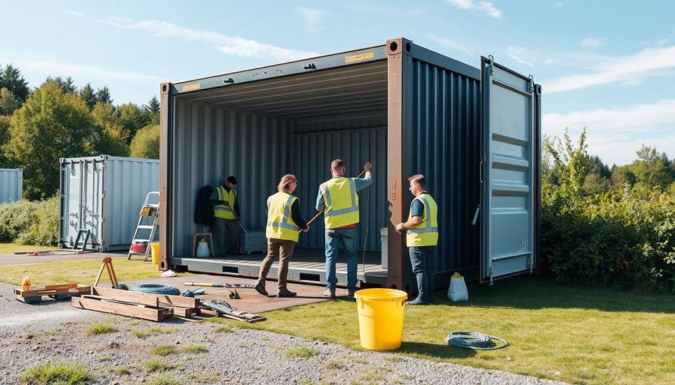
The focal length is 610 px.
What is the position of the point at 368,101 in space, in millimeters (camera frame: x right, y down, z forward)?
(598, -1787, 11914)

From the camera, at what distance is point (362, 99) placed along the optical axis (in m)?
11.7

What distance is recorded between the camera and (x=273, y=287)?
29.1 feet

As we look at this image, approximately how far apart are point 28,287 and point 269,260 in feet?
9.91

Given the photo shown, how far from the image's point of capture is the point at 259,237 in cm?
1255

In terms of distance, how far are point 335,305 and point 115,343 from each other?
2.82 m

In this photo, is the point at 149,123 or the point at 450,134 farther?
the point at 149,123

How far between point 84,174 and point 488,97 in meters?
11.9

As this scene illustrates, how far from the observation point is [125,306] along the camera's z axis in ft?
22.1

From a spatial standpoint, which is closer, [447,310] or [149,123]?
[447,310]

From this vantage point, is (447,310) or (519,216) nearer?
(447,310)

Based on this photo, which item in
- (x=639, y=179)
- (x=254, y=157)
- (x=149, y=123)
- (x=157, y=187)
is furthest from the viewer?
(x=639, y=179)

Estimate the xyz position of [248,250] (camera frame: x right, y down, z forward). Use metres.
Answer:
(-1.78, 1.16, 12.27)

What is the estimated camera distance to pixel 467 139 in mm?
9258

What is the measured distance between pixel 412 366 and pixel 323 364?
69 cm

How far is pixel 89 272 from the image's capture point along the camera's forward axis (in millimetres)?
11070

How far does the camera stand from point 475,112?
9.46m

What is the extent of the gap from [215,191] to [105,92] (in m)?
62.7

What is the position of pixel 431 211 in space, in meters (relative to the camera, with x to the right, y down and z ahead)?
(1.14, 0.23, 7.41)

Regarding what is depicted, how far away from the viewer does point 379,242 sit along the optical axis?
12930 millimetres

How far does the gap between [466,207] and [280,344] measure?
15.1 feet

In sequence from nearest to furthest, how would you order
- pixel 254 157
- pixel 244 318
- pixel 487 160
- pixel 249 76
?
pixel 244 318
pixel 487 160
pixel 249 76
pixel 254 157

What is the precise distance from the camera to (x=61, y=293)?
7793mm
